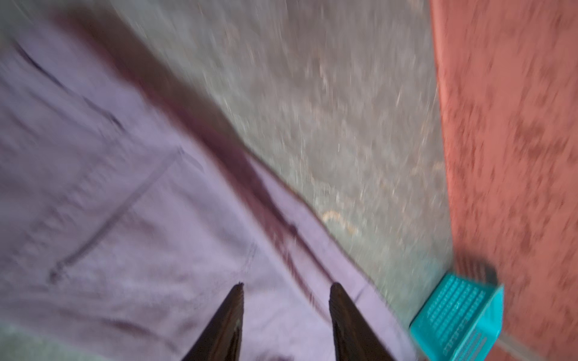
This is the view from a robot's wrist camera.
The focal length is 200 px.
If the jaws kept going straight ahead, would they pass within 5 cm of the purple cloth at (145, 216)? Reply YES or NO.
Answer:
NO
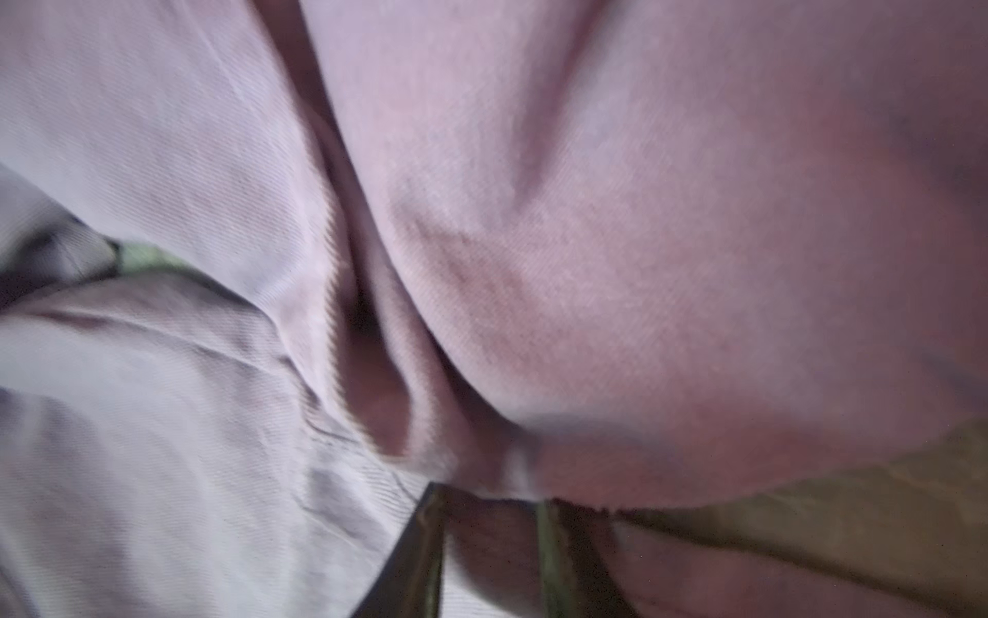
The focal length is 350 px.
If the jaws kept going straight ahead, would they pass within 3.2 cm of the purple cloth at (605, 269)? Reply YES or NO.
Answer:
NO
